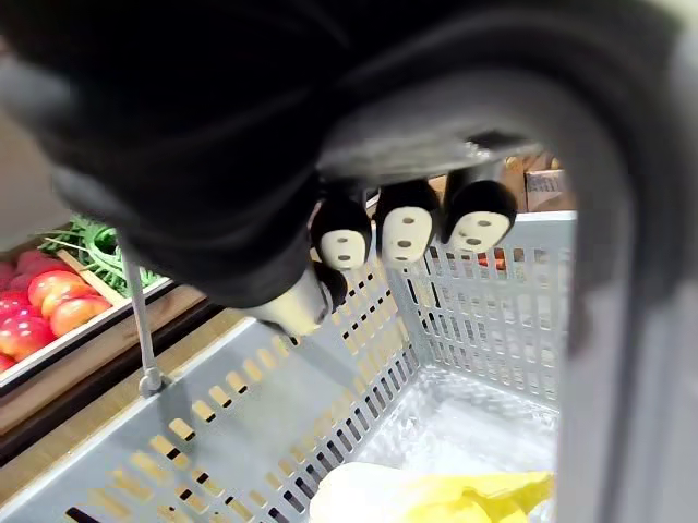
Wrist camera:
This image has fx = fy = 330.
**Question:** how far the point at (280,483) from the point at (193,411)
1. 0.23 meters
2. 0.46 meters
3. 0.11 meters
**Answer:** 3.

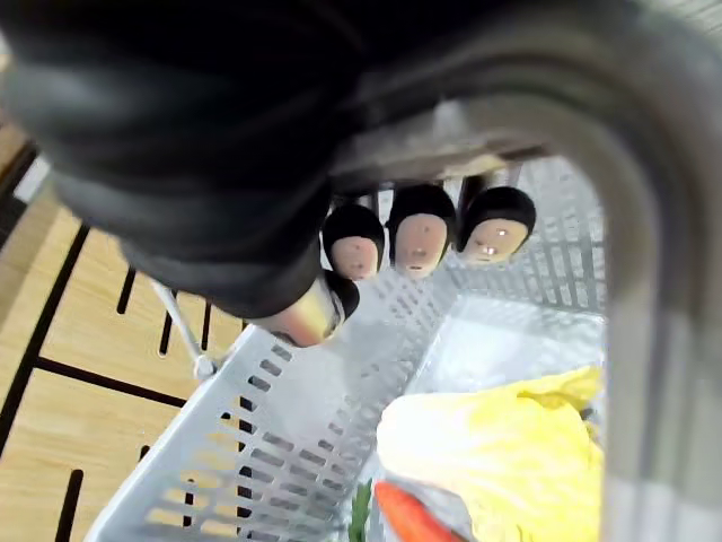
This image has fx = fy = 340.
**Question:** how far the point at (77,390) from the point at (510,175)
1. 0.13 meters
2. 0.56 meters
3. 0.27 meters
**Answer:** 2.

